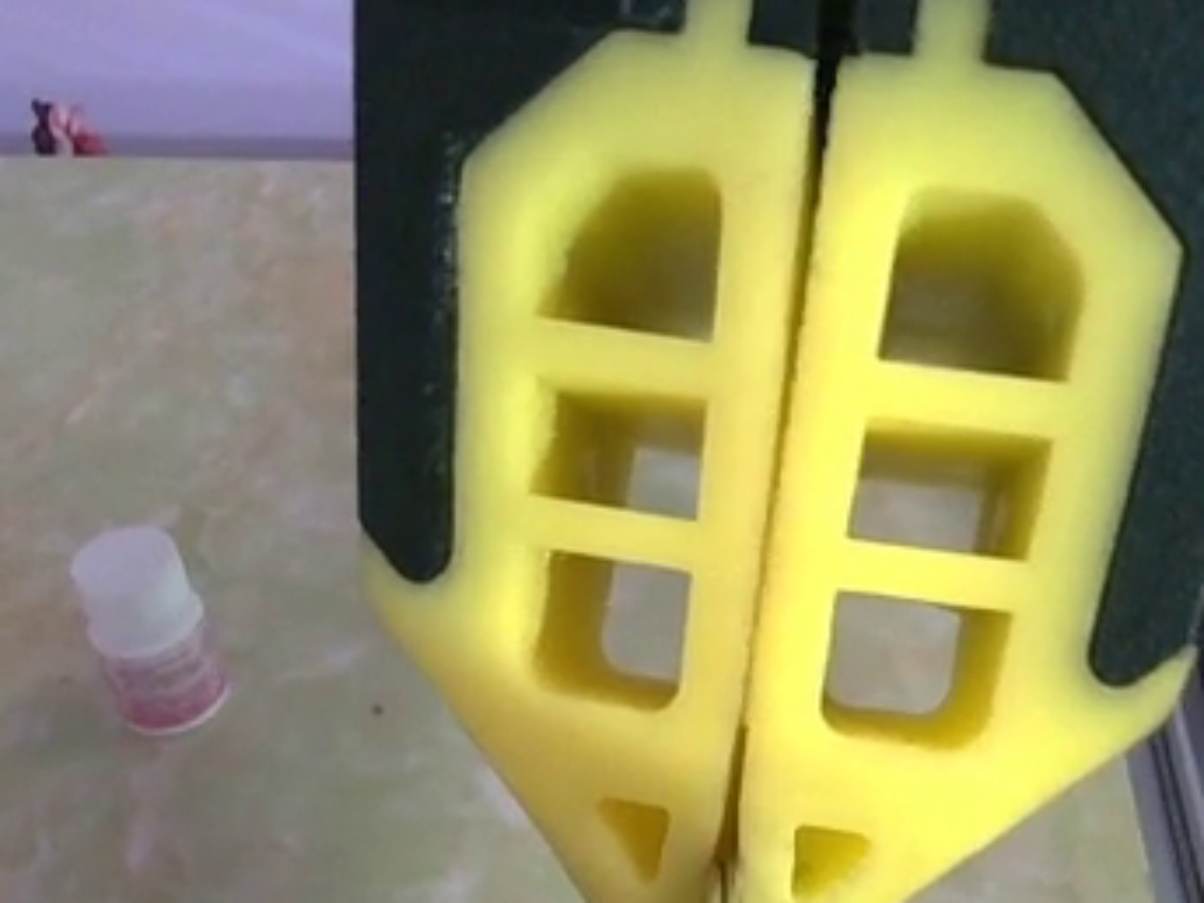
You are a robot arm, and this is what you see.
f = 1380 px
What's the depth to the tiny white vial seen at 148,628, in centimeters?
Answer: About 34.2 centimeters.
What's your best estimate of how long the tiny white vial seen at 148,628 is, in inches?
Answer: Around 2.2 inches, longest side.
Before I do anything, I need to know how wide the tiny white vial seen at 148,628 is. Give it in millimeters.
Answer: Best guess: 27 millimeters.
